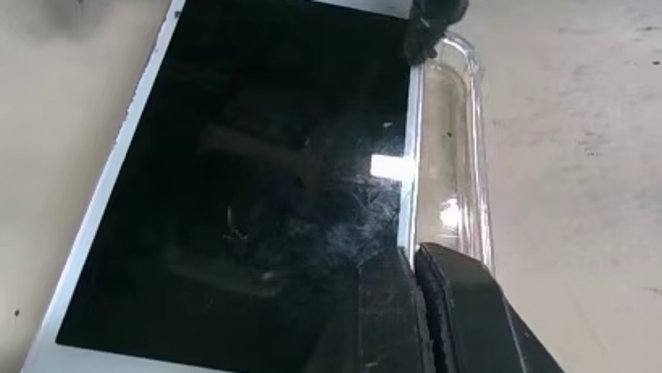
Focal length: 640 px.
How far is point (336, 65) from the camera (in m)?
0.135
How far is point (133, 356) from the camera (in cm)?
9.9
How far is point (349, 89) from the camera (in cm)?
13.2
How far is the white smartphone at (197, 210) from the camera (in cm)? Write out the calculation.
True size ≈ 4.8 cm
Opposite edges: (104, 172), (340, 269)
Size in pixels = sqrt((340 - 104)^2 + (269 - 172)^2) = 255 px
Distance from the camera = focal length * true size / size in pixels = 640 * 4.8 / 255 = 12.0 cm
